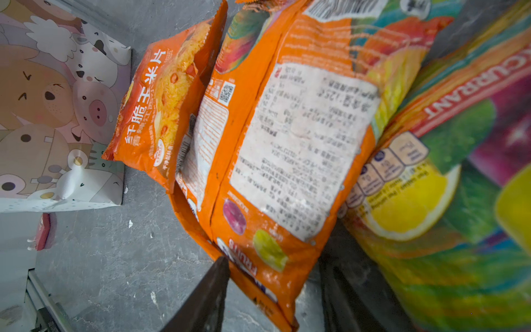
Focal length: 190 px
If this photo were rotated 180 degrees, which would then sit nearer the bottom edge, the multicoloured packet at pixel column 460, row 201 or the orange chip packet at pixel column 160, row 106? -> the orange chip packet
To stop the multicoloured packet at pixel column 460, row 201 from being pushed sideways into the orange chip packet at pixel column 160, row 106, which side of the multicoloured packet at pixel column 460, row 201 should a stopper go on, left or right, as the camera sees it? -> left
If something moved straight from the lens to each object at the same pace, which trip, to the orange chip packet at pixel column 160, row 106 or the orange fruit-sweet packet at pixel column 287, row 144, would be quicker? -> the orange fruit-sweet packet
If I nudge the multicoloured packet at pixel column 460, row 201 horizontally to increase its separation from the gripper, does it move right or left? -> right
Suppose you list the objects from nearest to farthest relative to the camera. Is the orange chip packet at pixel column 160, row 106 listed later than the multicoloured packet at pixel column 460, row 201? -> yes
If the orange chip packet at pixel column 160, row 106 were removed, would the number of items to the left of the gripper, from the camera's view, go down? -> yes
